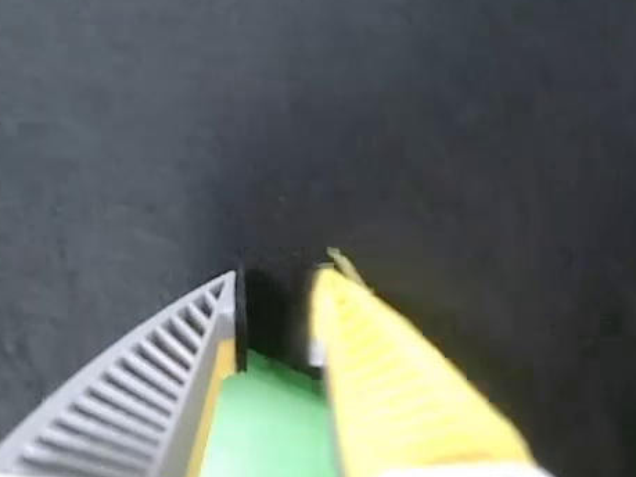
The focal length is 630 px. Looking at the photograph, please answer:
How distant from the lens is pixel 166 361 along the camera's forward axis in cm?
9.9

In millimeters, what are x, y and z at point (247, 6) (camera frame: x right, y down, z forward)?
(-14, -48, 126)

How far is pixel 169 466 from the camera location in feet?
0.28

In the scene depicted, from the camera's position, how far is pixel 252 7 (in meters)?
0.13

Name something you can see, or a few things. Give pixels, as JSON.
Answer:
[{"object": "green square", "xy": [270, 452]}]

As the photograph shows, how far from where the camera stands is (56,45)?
5.05 inches

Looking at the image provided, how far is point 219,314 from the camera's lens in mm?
112

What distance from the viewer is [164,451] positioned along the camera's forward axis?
8.4cm

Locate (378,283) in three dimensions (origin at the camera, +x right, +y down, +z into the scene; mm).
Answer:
(13, 10, 141)

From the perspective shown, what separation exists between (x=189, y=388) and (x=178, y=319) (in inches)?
0.63

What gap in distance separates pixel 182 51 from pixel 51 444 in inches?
3.17

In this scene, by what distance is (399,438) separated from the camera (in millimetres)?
88

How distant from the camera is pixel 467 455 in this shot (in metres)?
0.09
